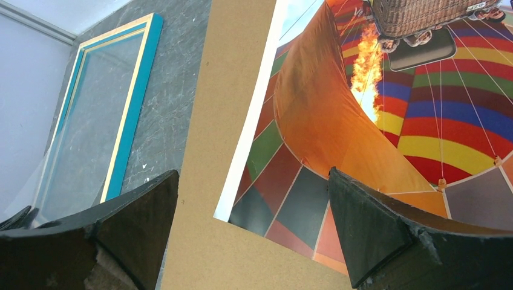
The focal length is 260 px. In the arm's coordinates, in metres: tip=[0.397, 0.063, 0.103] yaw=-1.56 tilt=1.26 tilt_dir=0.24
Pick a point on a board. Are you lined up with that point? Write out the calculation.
Board: pixel (230, 121)
Where the gripper would land, going straight down: (314, 191)
Offset right in the image ≈ -0.095 m
Offset up in the image ≈ 0.086 m
Image right, in the arm's axes = (cos(yaw), sin(yaw)) = (cos(-1.56), sin(-1.56)) = (0.011, -1.000)
Image up, in the arm's axes = (-sin(yaw), cos(yaw)) = (1.000, 0.011)
Move = offset right × image right + offset up × image up = -0.095 × (0.011, -1.000) + 0.086 × (1.000, 0.011) = (0.085, 0.096) m
Goal = tip + move = (0.397, 0.063) + (0.085, 0.096) = (0.482, 0.159) m
Distance to move = √(0.085² + 0.096²) = 0.128 m
Lined up (within 0.02 m)? 0.128 ≥ 0.02, so no
